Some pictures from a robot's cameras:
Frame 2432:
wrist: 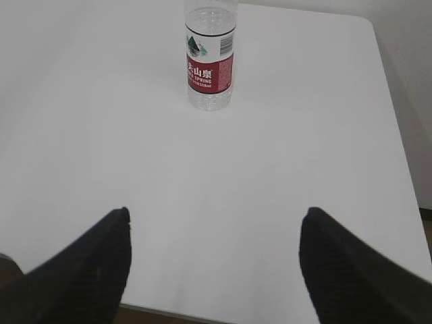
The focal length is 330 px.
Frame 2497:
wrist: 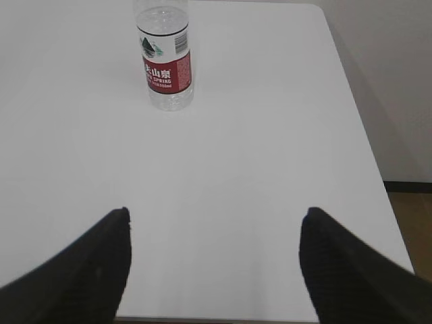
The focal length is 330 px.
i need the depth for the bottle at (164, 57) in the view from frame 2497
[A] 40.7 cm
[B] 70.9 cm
A
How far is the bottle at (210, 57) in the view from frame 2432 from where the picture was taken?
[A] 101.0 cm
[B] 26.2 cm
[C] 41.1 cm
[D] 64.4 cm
C
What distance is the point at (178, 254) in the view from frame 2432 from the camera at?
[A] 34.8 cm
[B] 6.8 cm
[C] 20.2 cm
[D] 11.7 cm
A
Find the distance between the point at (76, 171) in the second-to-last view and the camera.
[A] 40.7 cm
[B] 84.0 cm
A
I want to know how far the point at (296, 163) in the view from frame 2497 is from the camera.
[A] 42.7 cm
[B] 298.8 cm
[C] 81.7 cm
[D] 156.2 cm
A
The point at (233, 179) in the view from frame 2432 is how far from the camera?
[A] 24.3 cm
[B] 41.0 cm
B
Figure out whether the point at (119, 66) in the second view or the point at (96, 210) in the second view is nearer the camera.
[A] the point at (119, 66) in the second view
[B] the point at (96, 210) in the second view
B
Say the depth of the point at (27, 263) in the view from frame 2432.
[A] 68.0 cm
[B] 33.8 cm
B
